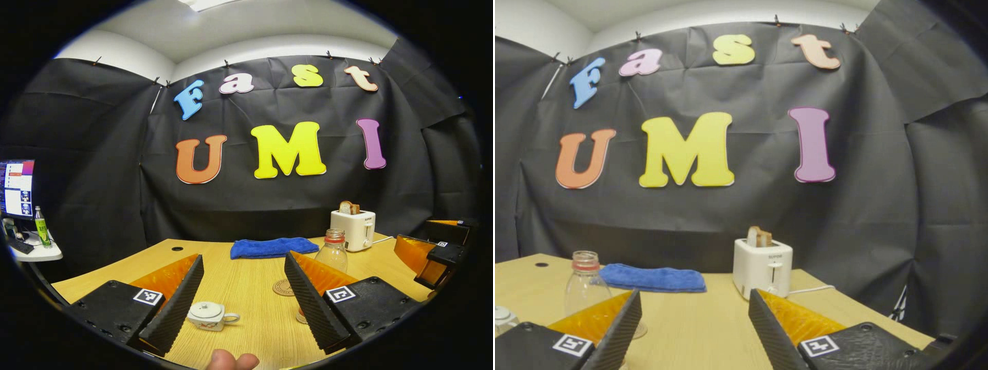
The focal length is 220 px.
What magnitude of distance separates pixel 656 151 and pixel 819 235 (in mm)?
718

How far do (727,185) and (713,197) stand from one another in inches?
2.71

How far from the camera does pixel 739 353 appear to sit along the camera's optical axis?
0.278 m

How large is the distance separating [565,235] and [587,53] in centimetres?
143.8

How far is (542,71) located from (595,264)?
1710mm

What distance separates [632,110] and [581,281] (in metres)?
0.912

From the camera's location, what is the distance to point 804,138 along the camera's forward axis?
766 millimetres

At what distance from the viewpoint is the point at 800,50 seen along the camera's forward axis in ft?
2.883

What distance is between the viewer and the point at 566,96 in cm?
88.5

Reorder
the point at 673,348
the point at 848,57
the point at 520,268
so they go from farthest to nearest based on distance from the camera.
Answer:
the point at 848,57 > the point at 520,268 > the point at 673,348

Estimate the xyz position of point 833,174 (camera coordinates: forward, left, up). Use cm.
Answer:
(74.2, -34.0, 4.4)

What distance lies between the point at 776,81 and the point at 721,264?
2.885ft

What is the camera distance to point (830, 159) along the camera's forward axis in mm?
752

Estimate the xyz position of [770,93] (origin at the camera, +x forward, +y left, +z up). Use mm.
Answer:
(835, -138, 428)

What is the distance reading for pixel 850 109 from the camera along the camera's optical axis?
0.784 metres

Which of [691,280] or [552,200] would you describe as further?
[552,200]

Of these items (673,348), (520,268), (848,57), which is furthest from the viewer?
(848,57)

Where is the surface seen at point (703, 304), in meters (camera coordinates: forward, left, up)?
(0.497, 0.088, -0.361)

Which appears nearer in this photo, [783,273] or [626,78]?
[783,273]

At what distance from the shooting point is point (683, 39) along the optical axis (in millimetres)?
945

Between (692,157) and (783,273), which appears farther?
(692,157)

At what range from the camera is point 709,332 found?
35.1 cm

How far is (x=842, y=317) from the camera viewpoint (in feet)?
1.276
